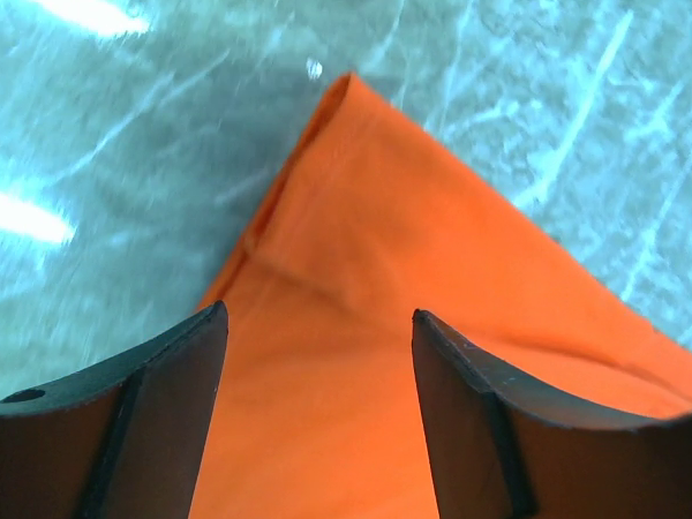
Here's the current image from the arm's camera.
<question>Tell me the distance between the camera and the spot at pixel <278, 340>. Measure in inches. Digits only.</question>
<answer>8.6</answer>
<question>Distance from the spot at pixel <439, 480> to the spot at pixel <311, 113>? Measure in inches. Digits only.</question>
<answer>5.6</answer>
<question>The spot at pixel <351, 340> is how far from the spot at pixel <444, 451>? Measure in inches. Digits only.</question>
<answer>5.2</answer>
<question>How far does the spot at pixel <351, 340> lie from the point of view of this shot? Measure in inches. Digits only.</question>
<answer>9.3</answer>
<question>camera to the spot at pixel <610, 53> distance pls
Measure in inches. Digits only.</question>
<answer>9.3</answer>
